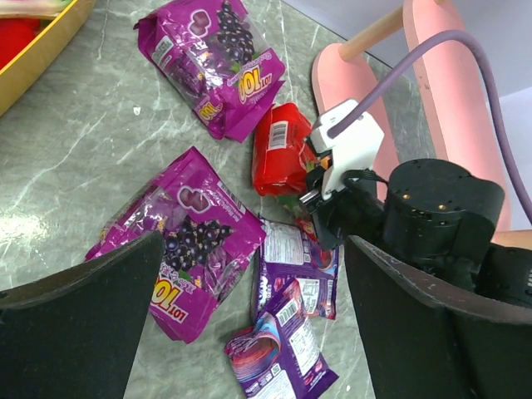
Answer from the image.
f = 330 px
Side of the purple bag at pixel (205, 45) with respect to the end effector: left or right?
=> left
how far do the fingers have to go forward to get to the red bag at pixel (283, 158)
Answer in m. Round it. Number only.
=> 0.21
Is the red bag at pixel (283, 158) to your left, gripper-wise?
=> no
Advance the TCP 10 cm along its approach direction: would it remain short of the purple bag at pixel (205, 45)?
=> yes
